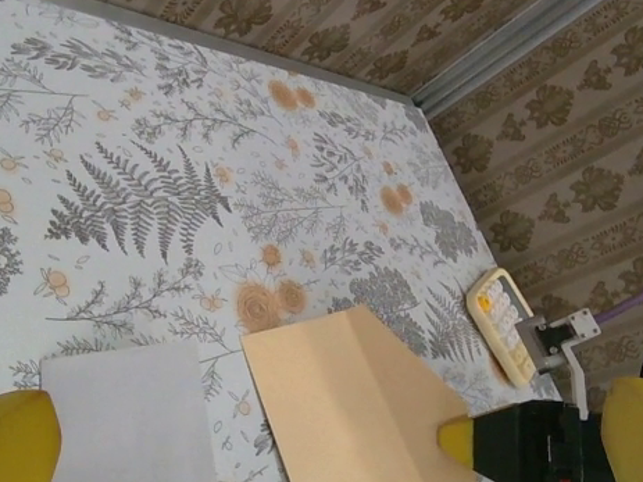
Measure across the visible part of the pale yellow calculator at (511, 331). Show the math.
Actual size ~ 13.0 cm
Endpoints: (482, 279), (535, 373)
Apparent size = sqrt((535 - 482)**2 + (373 - 279)**2) = 108 px
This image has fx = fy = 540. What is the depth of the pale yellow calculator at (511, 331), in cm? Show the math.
Depth = focal length * actual size / apparent size = 540 * 13.0 / 108 = 65.0 cm
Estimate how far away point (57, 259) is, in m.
0.328
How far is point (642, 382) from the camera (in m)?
0.086
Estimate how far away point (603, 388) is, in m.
0.748
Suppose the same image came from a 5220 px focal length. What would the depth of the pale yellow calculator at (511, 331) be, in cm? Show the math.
Depth = focal length * actual size / apparent size = 5220 * 13.0 / 108 = 628.3 cm
